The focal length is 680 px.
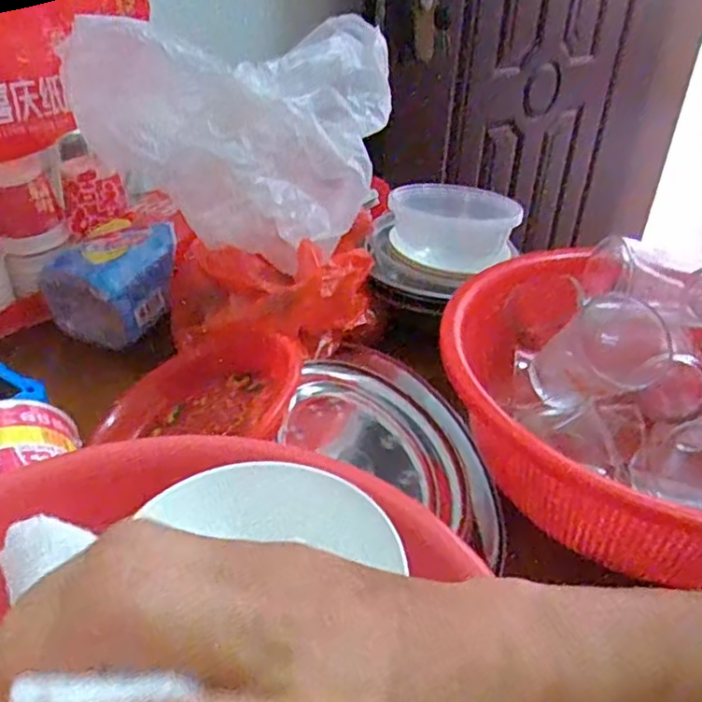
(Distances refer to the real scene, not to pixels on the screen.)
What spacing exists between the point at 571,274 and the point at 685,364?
10.7 centimetres

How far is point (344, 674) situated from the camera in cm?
13.9

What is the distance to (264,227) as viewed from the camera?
1.807 feet

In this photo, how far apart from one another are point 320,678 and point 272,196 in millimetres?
406

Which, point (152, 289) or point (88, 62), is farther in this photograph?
point (152, 289)

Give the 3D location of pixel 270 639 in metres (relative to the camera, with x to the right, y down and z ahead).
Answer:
(-0.016, 0.058, 0.137)

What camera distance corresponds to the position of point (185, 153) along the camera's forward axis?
0.508 metres

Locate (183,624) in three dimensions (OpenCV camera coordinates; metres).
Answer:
(-0.031, 0.051, 0.127)

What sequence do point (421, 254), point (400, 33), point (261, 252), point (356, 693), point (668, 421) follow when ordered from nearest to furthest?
point (356, 693)
point (668, 421)
point (261, 252)
point (421, 254)
point (400, 33)

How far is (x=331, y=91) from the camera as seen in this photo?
0.561 metres

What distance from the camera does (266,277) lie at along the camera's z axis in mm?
528

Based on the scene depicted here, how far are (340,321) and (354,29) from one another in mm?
278

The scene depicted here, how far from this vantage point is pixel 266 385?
1.543 feet

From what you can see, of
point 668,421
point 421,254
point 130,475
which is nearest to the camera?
point 130,475

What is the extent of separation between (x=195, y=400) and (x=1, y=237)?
26.8 cm

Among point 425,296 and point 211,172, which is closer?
point 211,172

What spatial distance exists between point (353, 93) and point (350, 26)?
9.8cm

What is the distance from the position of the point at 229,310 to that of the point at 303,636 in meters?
0.405

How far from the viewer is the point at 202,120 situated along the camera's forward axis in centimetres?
49.3

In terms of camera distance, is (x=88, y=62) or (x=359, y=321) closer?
(x=88, y=62)

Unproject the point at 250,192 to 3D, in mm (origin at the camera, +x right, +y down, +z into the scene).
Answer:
(-75, -118, 505)

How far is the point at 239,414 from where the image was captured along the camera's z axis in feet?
1.516

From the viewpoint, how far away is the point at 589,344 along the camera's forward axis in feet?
1.560
